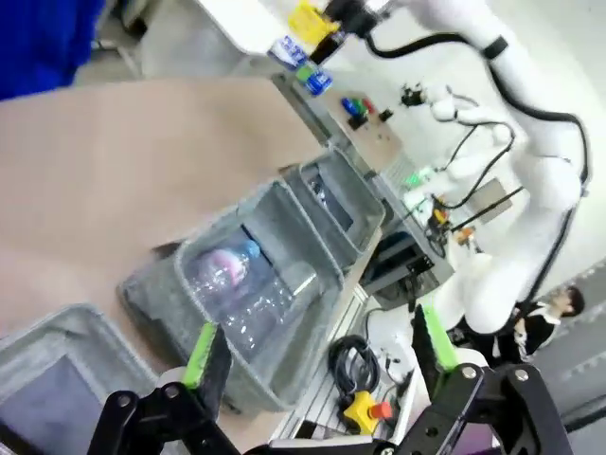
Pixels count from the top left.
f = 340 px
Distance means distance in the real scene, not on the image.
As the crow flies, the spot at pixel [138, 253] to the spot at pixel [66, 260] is 9.9 centimeters.
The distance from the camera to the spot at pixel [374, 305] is 103.2 centimeters.
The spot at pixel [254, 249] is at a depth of 50.7 centimeters.
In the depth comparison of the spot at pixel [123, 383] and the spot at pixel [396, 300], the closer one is the spot at pixel [123, 383].
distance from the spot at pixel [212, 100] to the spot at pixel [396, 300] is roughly 252.9 centimeters
